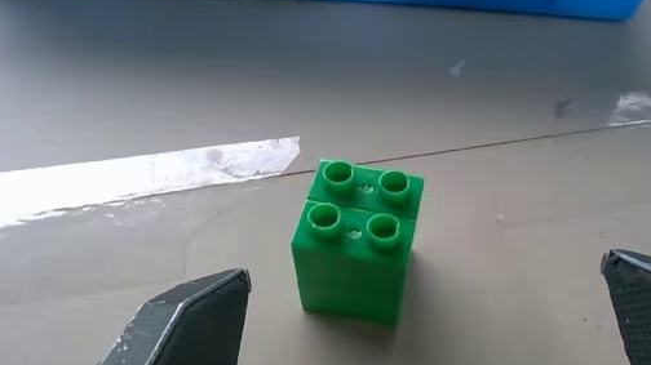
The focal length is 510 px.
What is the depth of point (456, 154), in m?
0.195
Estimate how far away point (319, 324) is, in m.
0.150
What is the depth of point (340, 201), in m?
0.131
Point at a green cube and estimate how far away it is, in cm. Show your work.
Location: (357, 241)
Edges: (296, 230), (409, 251)
Apparent size = √((409 − 296)² + (251 − 230)²) = 115 px
Physical size ≈ 2.8 cm
Depth = focal length × physical size ÷ apparent size = 510 × 2.8 ÷ 115 = 12.4 cm
